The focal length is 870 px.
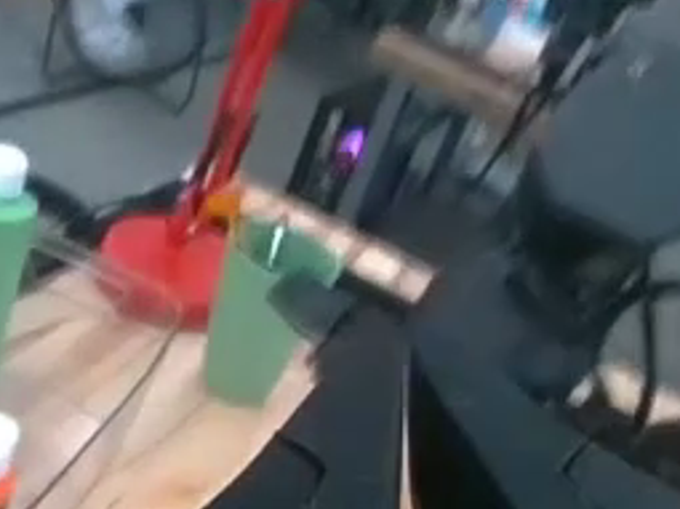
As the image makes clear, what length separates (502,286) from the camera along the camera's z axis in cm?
30.7

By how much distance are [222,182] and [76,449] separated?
10.41 inches

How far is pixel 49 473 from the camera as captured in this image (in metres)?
0.53

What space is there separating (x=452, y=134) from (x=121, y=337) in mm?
2777

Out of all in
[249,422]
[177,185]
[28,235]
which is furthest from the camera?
[177,185]

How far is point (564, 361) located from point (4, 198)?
0.35 m

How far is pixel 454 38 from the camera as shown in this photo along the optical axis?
2374mm

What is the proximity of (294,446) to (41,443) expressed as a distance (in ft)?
1.72

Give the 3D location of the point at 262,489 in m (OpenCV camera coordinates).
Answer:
(-0.006, 0.018, 0.066)

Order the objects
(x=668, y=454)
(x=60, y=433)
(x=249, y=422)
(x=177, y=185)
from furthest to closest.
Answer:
(x=177, y=185), (x=668, y=454), (x=249, y=422), (x=60, y=433)

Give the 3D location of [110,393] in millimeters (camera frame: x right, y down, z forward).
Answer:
(-162, 98, 617)

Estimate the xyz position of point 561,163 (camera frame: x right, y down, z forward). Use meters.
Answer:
(0.075, -0.031, 0.292)

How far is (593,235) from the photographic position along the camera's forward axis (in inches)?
11.38

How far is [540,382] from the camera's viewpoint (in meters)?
0.30

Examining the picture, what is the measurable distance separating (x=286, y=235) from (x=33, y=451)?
23.6cm

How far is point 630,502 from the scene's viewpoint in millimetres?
65

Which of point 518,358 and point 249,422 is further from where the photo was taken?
point 249,422

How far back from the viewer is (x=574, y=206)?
288mm

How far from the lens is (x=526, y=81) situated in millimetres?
2207

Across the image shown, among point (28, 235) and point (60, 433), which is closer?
point (28, 235)

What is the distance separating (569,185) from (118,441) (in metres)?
0.40

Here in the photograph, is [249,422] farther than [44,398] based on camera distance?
Yes

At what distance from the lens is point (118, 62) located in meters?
3.58
